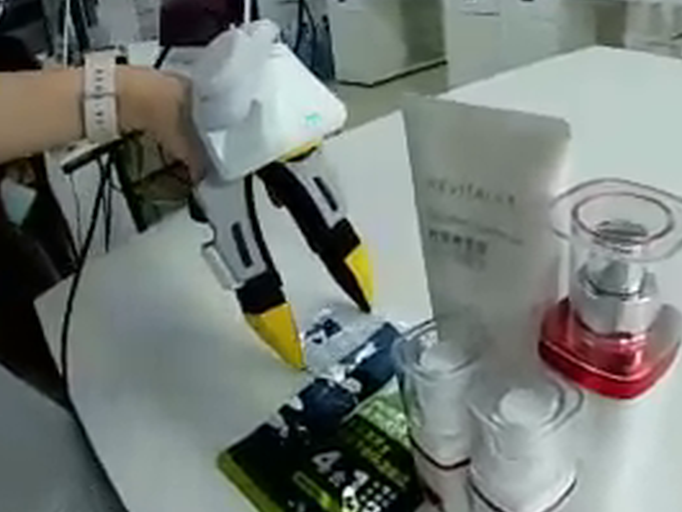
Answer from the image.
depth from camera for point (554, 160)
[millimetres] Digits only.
135
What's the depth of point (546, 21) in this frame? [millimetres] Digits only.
2372
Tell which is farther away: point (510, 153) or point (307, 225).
point (307, 225)
